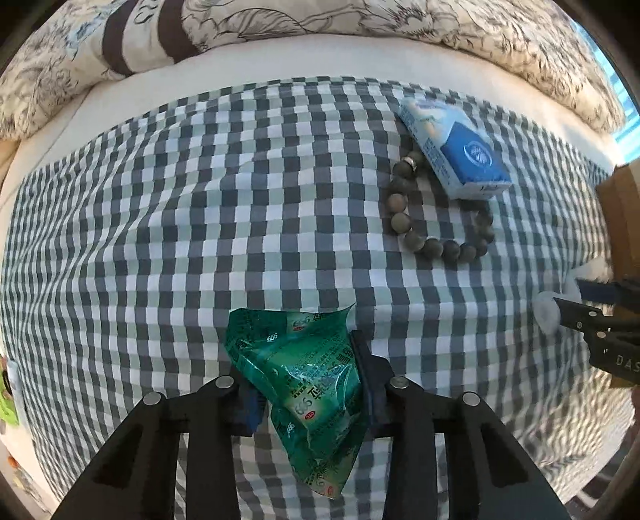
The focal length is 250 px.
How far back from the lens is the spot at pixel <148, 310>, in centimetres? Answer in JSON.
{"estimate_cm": 12.1}
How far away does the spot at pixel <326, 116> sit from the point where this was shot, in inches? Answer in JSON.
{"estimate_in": 5.4}
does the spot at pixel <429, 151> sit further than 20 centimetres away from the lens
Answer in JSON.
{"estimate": false}
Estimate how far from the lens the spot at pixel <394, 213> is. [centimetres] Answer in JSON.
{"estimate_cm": 12.9}
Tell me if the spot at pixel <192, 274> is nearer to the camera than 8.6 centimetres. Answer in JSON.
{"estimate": false}
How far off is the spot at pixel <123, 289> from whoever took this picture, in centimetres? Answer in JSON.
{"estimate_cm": 12.2}
